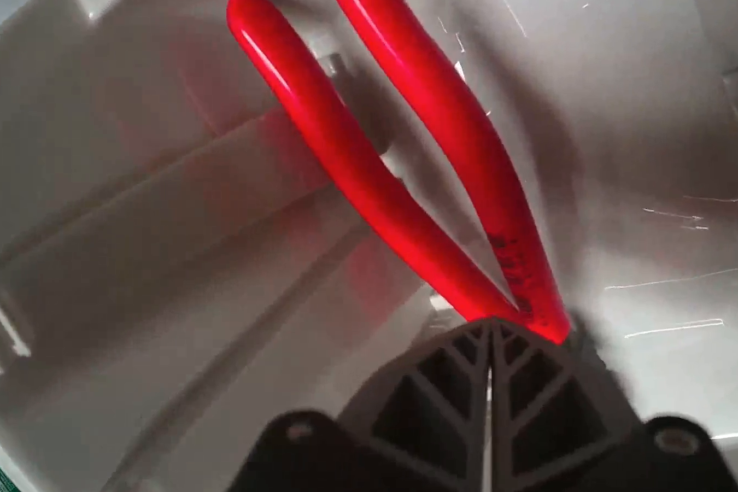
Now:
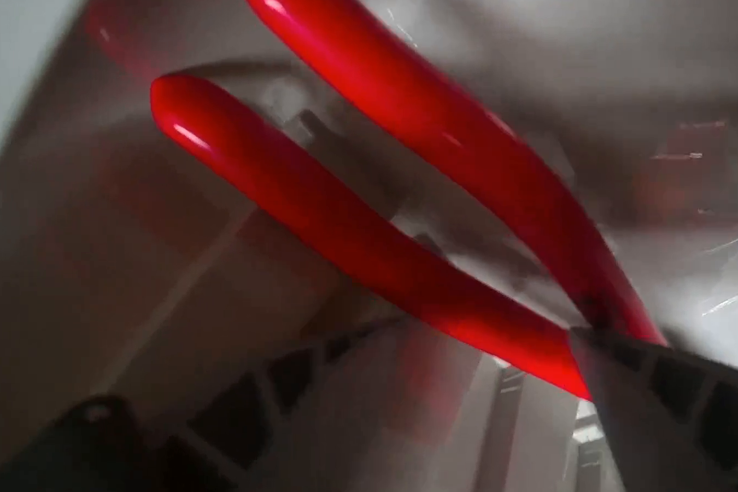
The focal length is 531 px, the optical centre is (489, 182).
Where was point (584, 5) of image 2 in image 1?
[561, 24]
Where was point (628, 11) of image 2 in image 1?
[593, 37]
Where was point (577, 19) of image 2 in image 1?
[554, 34]
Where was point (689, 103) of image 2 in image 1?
[628, 119]
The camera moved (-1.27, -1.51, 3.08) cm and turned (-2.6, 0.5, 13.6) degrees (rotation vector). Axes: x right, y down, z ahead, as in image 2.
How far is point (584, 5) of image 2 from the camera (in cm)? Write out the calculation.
Same point in image 1: (561, 24)
Lens distortion: small
With the camera's turn undone = (561, 24) rotated by (2.6, -0.5, -13.6) degrees = (515, -14)
Shift in x = 515 - 584 = -69 px
Pixels from centre = 515 - 489 = 26 px
Depth = (focal length * move right - pixels from centre * move ahead) / shift = (531 * (-1.27) - 26 * 3.08) / (-69) = (-674.37 - 80.08) / (-69) = -754.45 / (-69) = 10.9 cm
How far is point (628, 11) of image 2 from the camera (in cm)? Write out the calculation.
Same point in image 1: (593, 37)
Lens distortion: small
With the camera's turn undone = (593, 37) rotated by (2.6, -0.5, -13.6) degrees = (549, -9)
Shift in x = 549 - 628 = -79 px
Pixels from centre = 549 - 489 = 60 px
Depth = (focal length * move right - pixels from centre * move ahead) / shift = (531 * (-1.27) - 60 * 3.08) / (-79) = (-674.37 - 184.8) / (-79) = -859.17 / (-79) = 10.9 cm
